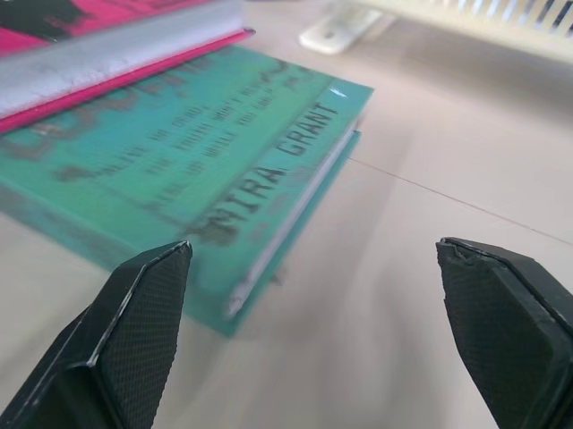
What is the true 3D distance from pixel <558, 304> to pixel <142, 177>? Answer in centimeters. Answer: around 12.4cm
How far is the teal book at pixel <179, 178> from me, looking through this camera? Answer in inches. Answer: around 5.2in
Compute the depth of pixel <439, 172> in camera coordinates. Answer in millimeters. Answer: around 203mm
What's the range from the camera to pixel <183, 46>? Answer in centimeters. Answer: around 19.5cm
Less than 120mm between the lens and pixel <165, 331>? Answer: yep
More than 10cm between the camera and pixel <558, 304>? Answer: nope
